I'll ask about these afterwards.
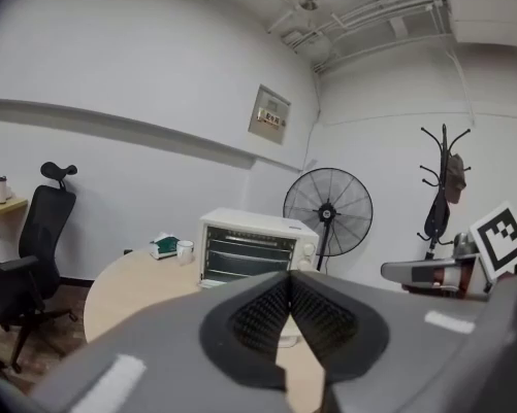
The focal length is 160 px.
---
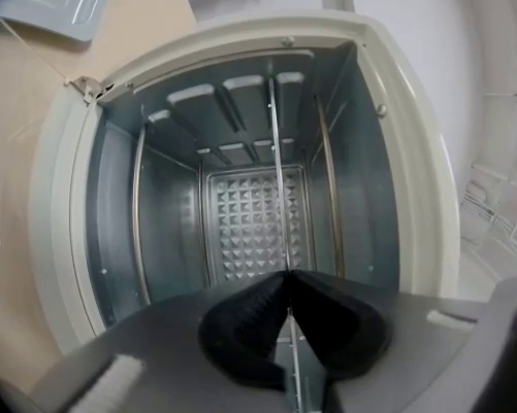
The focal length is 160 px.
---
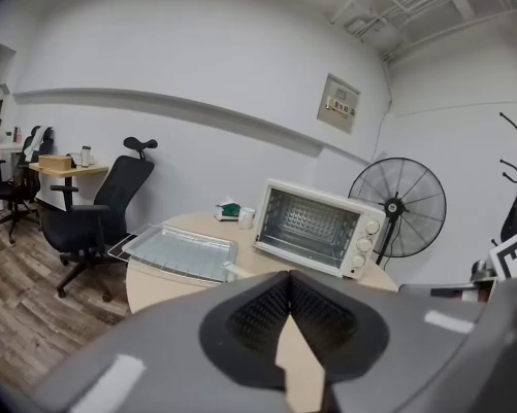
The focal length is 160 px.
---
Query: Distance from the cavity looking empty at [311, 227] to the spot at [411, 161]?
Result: The spot at [411, 161] and the cavity looking empty at [311, 227] sit about 0.90 metres from each other.
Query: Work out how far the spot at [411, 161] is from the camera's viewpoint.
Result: The distance between the camera and the spot at [411, 161] comes out to 0.74 metres.
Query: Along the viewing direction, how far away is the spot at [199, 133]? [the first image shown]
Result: The image puts the spot at [199, 133] at a depth of 1.18 metres.
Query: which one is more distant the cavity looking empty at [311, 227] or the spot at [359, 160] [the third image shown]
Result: Measured from the camera, the farther of the cavity looking empty at [311, 227] and the spot at [359, 160] is the spot at [359, 160].
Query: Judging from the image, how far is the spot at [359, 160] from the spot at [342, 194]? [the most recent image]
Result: The straight-line distance between the spot at [359, 160] and the spot at [342, 194] is 0.44 metres.
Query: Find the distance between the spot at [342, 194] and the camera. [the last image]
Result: The depth at the spot at [342, 194] is 1.54 metres.
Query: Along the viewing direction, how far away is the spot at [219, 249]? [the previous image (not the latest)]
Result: Looking through the camera, the spot at [219, 249] is about 0.31 metres away.
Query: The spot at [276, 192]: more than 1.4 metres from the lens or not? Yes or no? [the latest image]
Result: no
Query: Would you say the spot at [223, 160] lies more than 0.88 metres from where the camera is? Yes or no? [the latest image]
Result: yes
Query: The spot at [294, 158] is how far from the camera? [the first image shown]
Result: The camera is separated from the spot at [294, 158] by 1.75 metres.
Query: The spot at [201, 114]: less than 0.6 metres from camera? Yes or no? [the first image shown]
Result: no
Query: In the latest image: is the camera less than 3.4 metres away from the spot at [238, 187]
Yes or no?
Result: yes
